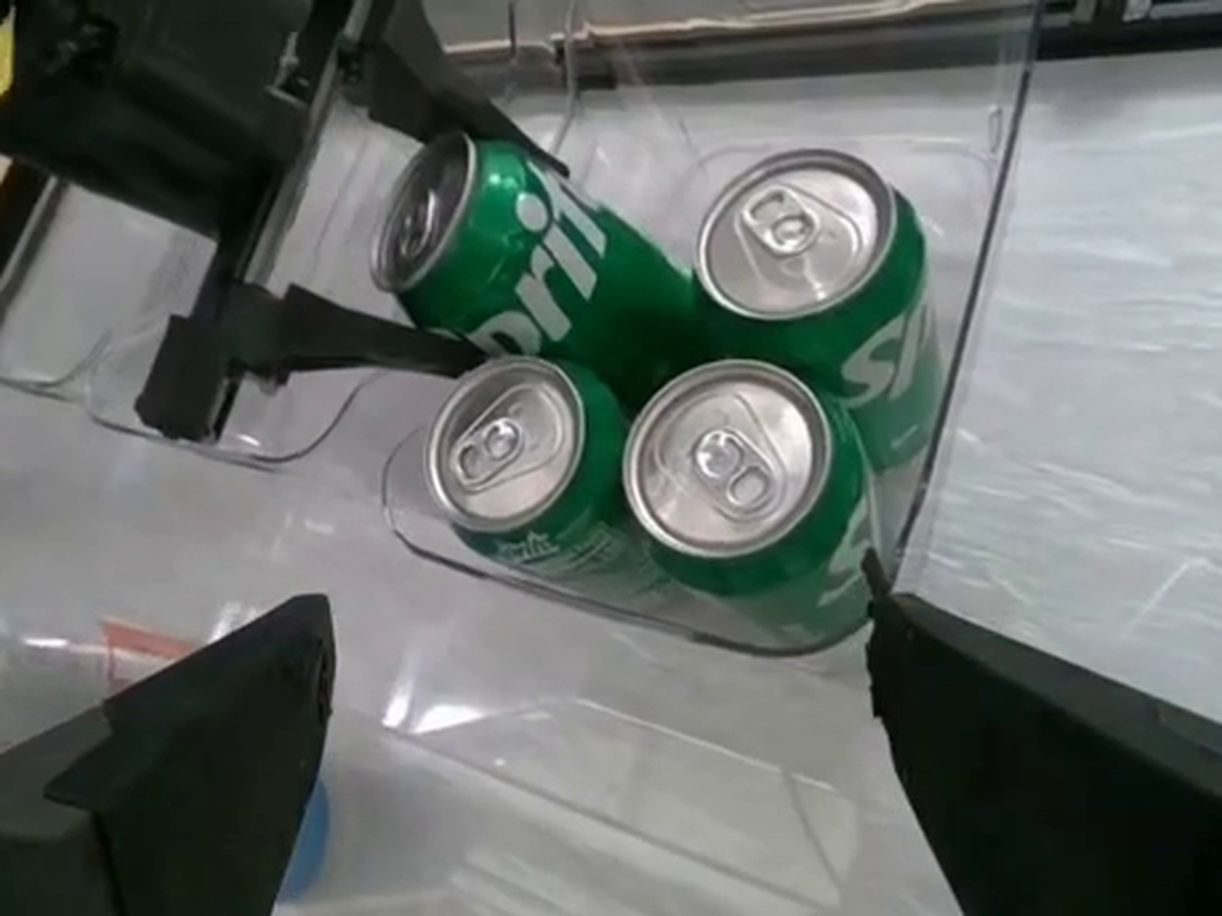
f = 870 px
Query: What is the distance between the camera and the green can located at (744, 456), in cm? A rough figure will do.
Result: It's 22 centimetres away.
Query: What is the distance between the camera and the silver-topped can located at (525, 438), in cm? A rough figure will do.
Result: It's 25 centimetres away.
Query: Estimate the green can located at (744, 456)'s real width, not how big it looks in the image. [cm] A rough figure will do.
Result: About 7 centimetres, judging by the image.
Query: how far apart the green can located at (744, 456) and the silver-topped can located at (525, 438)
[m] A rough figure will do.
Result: That's roughly 0.07 metres.
